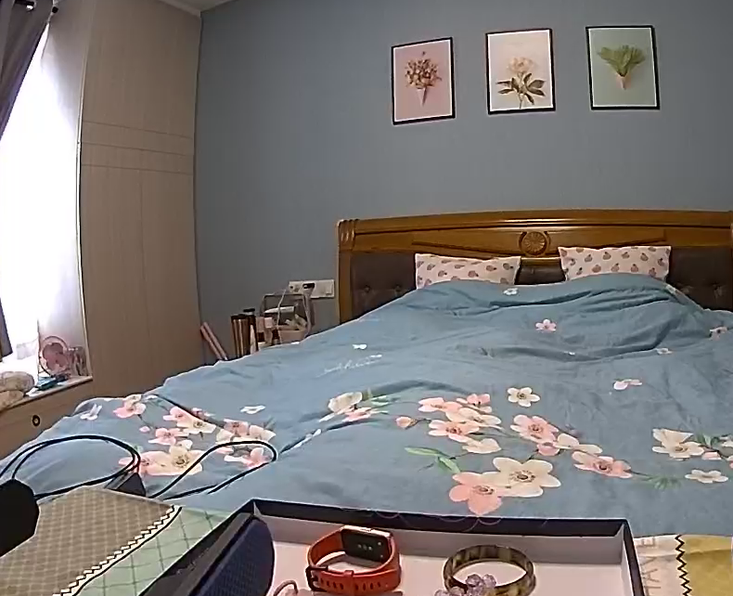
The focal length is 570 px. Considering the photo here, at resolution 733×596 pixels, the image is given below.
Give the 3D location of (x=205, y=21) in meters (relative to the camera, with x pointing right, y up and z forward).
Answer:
(-1.036, 1.637, 3.047)

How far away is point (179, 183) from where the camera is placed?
300.8cm

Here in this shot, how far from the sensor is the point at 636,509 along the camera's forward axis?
0.544 metres

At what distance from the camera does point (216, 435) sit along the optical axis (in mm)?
1061

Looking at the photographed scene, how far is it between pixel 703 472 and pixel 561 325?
45.89 inches

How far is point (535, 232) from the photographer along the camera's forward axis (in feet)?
7.561

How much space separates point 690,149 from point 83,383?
2855 mm

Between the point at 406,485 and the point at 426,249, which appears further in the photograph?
the point at 426,249

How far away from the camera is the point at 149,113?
9.067 feet

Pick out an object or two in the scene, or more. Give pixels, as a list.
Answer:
- red smartwatch (353, 560)
- brown bangle (489, 573)

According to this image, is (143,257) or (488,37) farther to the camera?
(143,257)

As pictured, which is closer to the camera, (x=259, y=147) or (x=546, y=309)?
(x=546, y=309)

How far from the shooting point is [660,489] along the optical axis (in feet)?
1.976

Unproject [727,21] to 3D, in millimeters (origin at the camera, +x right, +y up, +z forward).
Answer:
(1494, 1296, 1941)

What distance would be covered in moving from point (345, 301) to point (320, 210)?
49.1cm

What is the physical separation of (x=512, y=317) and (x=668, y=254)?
2.436ft

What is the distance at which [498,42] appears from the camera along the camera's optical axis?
237.7cm

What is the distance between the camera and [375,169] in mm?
2669
